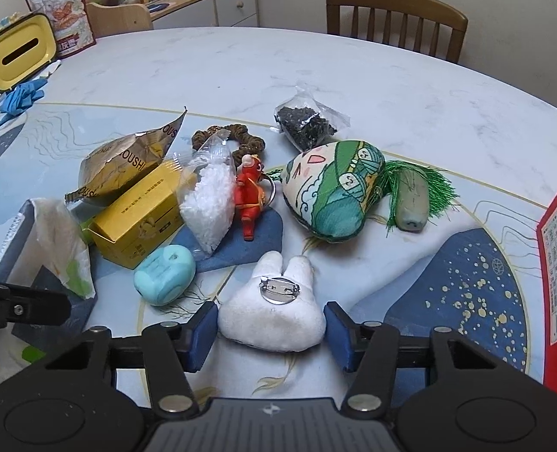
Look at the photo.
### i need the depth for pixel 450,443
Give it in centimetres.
4.1 cm

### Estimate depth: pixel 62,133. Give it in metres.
0.323 m

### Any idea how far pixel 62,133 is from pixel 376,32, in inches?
38.8 in

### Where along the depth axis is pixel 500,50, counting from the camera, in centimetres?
80.2 cm

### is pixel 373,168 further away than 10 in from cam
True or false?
false

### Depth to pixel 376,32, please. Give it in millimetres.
900 mm

